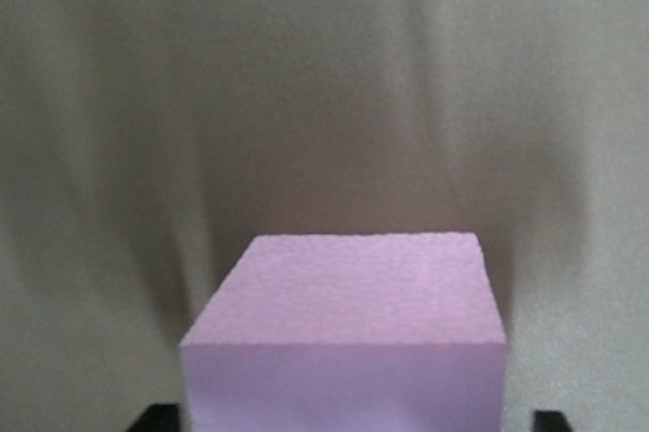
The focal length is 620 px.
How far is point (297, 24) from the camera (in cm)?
15.3
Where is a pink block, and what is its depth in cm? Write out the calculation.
Location: (346, 403)
Edges: (188, 410), (502, 410)
Size in pixels = 502 - 188 = 314 px
True size ≈ 5.4 cm
Depth = focal length × true size / size in pixels = 620 × 5.4 / 314 = 10.7 cm
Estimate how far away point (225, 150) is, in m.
0.162
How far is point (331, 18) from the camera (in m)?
0.152
